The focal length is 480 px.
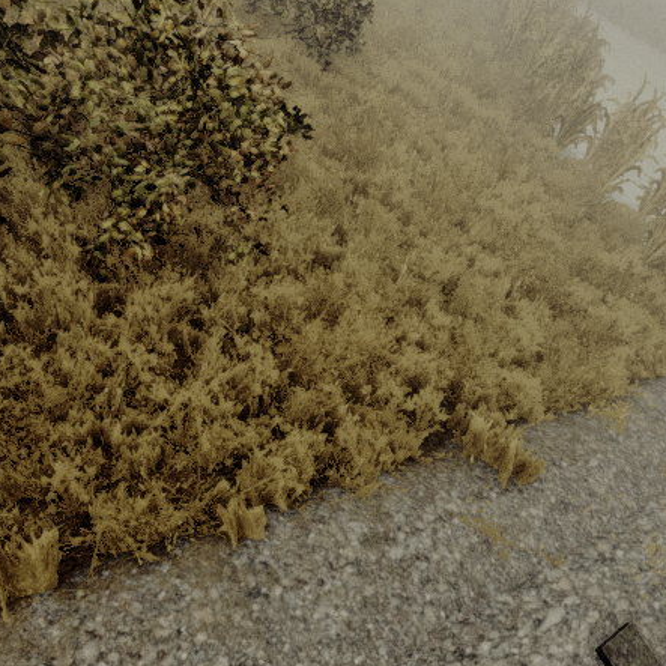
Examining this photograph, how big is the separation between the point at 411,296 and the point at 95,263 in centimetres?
343

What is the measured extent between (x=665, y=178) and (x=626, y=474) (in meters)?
9.28

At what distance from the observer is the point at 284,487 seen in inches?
135

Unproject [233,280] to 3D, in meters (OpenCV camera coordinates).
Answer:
(-0.97, -0.48, 4.79)

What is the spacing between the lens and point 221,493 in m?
3.27

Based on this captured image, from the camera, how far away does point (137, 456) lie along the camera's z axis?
3.41m

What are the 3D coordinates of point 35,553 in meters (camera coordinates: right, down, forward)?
(-1.69, 1.26, 2.58)

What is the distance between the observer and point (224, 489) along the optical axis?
10.8 feet

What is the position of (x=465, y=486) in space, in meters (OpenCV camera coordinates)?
(1.09, 1.28, 3.84)

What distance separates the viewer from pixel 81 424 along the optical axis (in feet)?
11.3

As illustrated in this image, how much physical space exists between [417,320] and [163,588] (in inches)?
160

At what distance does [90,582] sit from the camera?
2661 mm

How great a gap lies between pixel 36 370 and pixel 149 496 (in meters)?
1.27

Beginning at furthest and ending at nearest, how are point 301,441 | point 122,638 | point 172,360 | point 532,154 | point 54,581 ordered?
point 532,154 → point 172,360 → point 301,441 → point 54,581 → point 122,638

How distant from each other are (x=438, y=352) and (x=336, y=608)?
9.97 ft

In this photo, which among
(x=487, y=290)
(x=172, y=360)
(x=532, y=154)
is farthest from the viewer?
(x=532, y=154)

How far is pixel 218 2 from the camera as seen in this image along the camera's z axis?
364cm

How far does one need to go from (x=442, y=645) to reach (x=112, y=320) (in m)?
3.25

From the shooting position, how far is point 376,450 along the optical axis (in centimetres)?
375

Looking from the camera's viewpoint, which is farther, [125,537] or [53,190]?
[53,190]

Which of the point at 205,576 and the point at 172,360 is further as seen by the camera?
the point at 172,360

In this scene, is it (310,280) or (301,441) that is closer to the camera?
(301,441)

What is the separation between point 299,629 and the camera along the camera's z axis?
8.67 ft
